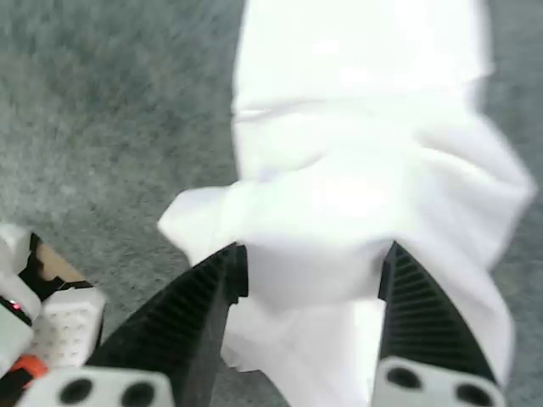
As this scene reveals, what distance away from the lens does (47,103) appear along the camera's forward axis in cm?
18.5

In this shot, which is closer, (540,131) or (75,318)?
(540,131)

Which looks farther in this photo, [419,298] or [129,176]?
[129,176]

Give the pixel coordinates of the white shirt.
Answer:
[356, 170]

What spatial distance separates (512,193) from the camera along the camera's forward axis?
177 millimetres

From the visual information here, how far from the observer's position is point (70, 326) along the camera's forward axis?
0.23 m

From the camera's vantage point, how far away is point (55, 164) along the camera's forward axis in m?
0.20

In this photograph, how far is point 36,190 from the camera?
0.20 metres

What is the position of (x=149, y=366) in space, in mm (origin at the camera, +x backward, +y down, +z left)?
(-82, 36, 25)

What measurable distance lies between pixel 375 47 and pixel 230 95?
6.8cm

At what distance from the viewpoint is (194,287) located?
0.351 ft

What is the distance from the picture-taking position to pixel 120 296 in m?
0.23

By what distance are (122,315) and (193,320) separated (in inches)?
6.28

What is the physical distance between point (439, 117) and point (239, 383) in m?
0.20

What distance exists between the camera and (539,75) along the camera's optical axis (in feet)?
0.56

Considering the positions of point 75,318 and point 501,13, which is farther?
point 75,318

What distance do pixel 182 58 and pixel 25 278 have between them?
0.16 meters

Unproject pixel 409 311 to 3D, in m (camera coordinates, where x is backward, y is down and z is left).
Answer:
(-0.097, 0.028, -0.036)
